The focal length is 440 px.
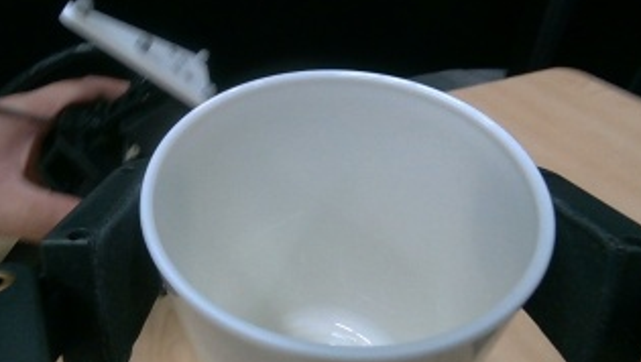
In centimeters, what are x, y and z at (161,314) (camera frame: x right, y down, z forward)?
(-8.9, 7.5, 24.4)

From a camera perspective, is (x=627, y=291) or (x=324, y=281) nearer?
(x=627, y=291)

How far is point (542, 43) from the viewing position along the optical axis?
1314mm

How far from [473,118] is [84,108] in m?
0.190

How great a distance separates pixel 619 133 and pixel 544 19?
100.7cm

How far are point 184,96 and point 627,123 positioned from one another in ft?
1.365

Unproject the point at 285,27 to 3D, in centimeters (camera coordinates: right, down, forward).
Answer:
(-7.4, -32.2, 91.2)

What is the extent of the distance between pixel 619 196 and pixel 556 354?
16.4 cm

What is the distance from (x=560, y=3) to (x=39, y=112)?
1.384 m

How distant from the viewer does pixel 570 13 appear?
127.9cm

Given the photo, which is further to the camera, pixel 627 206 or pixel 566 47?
pixel 566 47

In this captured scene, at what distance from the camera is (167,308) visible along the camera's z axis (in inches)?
9.74

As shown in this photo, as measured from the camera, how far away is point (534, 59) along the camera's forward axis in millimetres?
1346

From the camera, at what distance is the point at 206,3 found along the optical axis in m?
0.776

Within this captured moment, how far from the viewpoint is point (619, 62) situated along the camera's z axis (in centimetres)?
119.4

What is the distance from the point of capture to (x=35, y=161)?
20.2 cm

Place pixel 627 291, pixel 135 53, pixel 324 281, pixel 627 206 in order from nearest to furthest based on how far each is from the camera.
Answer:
pixel 627 291
pixel 324 281
pixel 135 53
pixel 627 206

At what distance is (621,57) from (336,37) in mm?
758

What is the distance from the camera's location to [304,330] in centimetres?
14.6

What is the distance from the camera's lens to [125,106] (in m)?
0.198

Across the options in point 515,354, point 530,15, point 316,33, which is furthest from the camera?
point 530,15

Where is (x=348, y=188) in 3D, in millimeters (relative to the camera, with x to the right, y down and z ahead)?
(7, 2, 121)

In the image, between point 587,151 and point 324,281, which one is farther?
point 587,151
